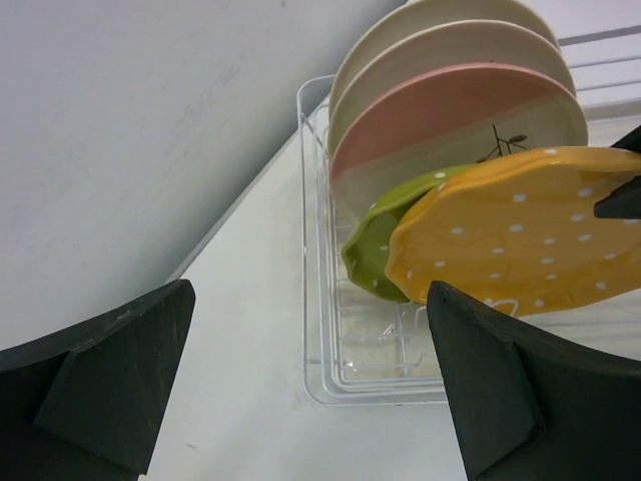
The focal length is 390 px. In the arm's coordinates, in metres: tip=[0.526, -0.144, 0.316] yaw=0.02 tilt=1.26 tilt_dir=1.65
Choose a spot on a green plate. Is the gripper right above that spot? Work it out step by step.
Green plate: pixel (366, 250)
Going straight down, the gripper lands at: (372, 357)
Offset right in the image ~ 0.009 m
Offset up in the image ~ 0.073 m
Image right, in the arm's axes = (cos(yaw), sin(yaw)) = (cos(0.02), sin(0.02)) = (1.000, 0.020)
Image up, in the arm's axes = (-sin(yaw), cos(yaw)) = (-0.020, 1.000)
Move = offset right * image right + offset up * image up = 0.009 * (1.000, 0.020) + 0.073 * (-0.020, 1.000) = (0.008, 0.073) m
Goal = tip + move = (0.526, -0.144) + (0.008, 0.073) = (0.534, -0.071) m
Distance to move = sqrt(0.008**2 + 0.073**2) = 0.073 m
Lined up (within 0.02 m)? 0.073 >= 0.02, so no
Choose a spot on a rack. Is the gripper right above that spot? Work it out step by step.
Rack: pixel (368, 348)
Going straight down, the gripper lands at: (372, 357)
Offset right in the image ~ -0.005 m
Offset up in the image ~ 0.010 m
Image right, in the arm's axes = (cos(yaw), sin(yaw)) = (cos(0.02), sin(0.02)) = (1.000, 0.020)
Image up, in the arm's axes = (-sin(yaw), cos(yaw)) = (-0.020, 1.000)
Move = offset right * image right + offset up * image up = -0.005 * (1.000, 0.020) + 0.010 * (-0.020, 1.000) = (-0.005, 0.010) m
Goal = tip + move = (0.526, -0.144) + (-0.005, 0.010) = (0.521, -0.134) m
Distance to move = sqrt((-0.005)**2 + 0.010**2) = 0.011 m
Lined up (within 0.02 m)? 0.011 < 0.02, so yes
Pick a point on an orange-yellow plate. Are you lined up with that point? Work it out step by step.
Orange-yellow plate: pixel (511, 232)
Going straight down, the gripper lands at: (372, 357)
Offset right in the image ~ 0.108 m
Offset up in the image ~ 0.060 m
Image right, in the arm's axes = (cos(yaw), sin(yaw)) = (cos(0.02), sin(0.02)) = (1.000, 0.020)
Image up, in the arm's axes = (-sin(yaw), cos(yaw)) = (-0.020, 1.000)
Move = offset right * image right + offset up * image up = 0.108 * (1.000, 0.020) + 0.060 * (-0.020, 1.000) = (0.107, 0.062) m
Goal = tip + move = (0.526, -0.144) + (0.107, 0.062) = (0.633, -0.082) m
Distance to move = sqrt(0.107**2 + 0.062**2) = 0.124 m
Lined up (within 0.02 m)? 0.124 >= 0.02, so no
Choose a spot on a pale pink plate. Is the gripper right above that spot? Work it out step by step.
Pale pink plate: pixel (468, 112)
Going straight down, the gripper lands at: (372, 357)
Offset right in the image ~ 0.092 m
Offset up in the image ~ 0.152 m
Image right, in the arm's axes = (cos(yaw), sin(yaw)) = (cos(0.02), sin(0.02)) = (1.000, 0.020)
Image up, in the arm's axes = (-sin(yaw), cos(yaw)) = (-0.020, 1.000)
Move = offset right * image right + offset up * image up = 0.092 * (1.000, 0.020) + 0.152 * (-0.020, 1.000) = (0.089, 0.154) m
Goal = tip + move = (0.526, -0.144) + (0.089, 0.154) = (0.615, 0.010) m
Distance to move = sqrt(0.089**2 + 0.154**2) = 0.178 m
Lined up (within 0.02 m)? 0.178 >= 0.02, so no
